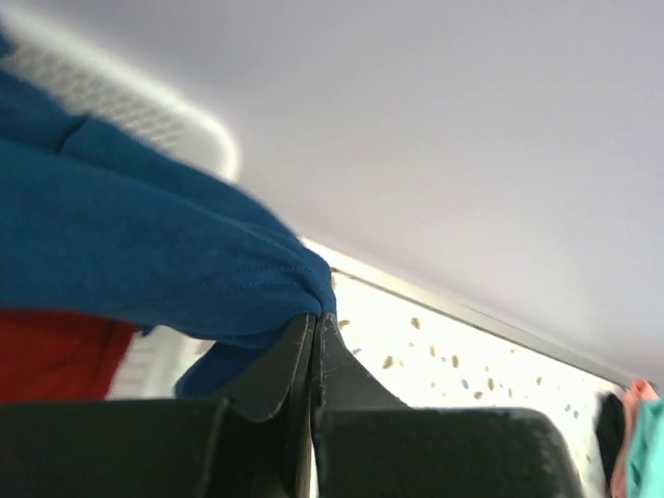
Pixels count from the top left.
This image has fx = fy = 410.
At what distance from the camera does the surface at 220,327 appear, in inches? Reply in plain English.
From the look of it, the surface at 220,327 is 6.8 inches from the camera.
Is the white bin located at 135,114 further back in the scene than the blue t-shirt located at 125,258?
yes
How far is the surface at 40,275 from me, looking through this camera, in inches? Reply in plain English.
Measured from the camera, the surface at 40,275 is 7.6 inches away.
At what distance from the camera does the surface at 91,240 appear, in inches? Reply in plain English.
From the viewpoint of this photo, the surface at 91,240 is 7.5 inches away.
